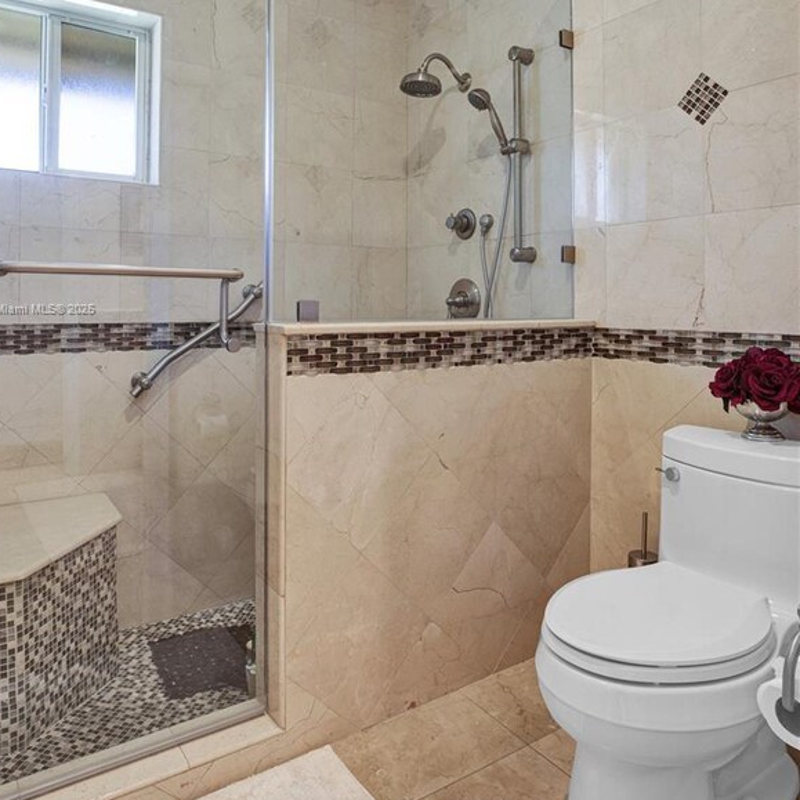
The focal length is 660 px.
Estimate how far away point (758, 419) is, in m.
1.559
